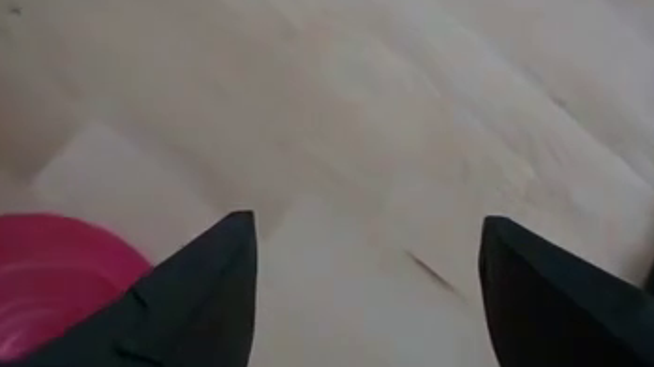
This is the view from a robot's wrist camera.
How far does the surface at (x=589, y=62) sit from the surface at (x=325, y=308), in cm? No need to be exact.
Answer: Straight line: 23 centimetres.
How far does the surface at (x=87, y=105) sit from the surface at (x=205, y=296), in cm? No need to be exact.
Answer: Straight line: 23 centimetres.
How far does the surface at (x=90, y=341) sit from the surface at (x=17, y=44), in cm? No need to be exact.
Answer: Straight line: 26 centimetres.
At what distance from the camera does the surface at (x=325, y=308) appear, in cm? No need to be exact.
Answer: Depth: 31 centimetres.
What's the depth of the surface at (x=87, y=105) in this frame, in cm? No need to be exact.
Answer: Roughly 28 centimetres.
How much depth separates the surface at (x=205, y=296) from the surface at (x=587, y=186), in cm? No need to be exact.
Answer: Approximately 29 centimetres.
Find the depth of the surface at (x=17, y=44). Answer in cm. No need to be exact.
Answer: Around 27 centimetres.
